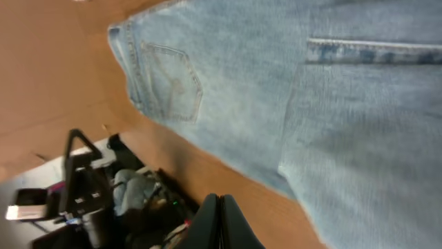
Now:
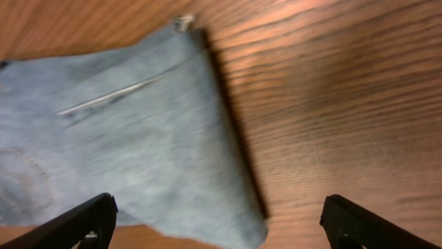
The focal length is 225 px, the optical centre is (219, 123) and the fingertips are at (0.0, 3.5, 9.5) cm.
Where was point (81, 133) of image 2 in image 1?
[331, 80]
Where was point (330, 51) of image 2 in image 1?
out of view
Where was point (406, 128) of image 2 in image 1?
out of view
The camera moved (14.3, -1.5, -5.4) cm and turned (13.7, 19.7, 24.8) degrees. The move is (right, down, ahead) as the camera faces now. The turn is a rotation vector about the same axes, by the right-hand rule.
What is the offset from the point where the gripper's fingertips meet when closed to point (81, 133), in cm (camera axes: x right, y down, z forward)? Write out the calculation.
In image 1: (331, 80)
Lens distortion: small
Corrected for the turn = (331, 80) rotated by (-13.7, -19.7, -24.8) degrees = (232, 112)
Disparity in x = 232 - 81 = 151 px
Pixels from centre = 232 - 219 = 13 px
Depth = (focal length · move right - pixels from centre · move ahead) / disparity = (225 · 14.3 - 13 · (-5.4)) / 151 = (3217.5 - (-70.2)) / 151 = 3287.7 / 151 = 21.8 cm
Right of the camera = (x - centre x) · depth / focal length = (81 - 219) · 21.8 / 225 = -13.4 cm
Down from the camera = (y - centre y) · depth / focal length = (133 - 123) · 21.8 / 225 = 1.0 cm
Offset = (right, down, depth) - fingertips = (-13.4, 1.0, 21.8) - (0.0, 3.5, 9.5) = (-13.4, -2.5, 12.3) cm
Between the fingers? no
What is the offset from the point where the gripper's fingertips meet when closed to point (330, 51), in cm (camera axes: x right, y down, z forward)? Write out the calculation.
In image 1: out of view, so can't triangulate
Depth by eye ≈ 14.9 cm
Right of the camera ≈ 7.5 cm
Down from the camera ≈ -4.8 cm
Offset = (right, down, depth) - fingertips = (7.5, -4.8, 14.9) - (0.0, 3.5, 9.5) = (7.5, -8.3, 5.4) cm
Between the fingers? no
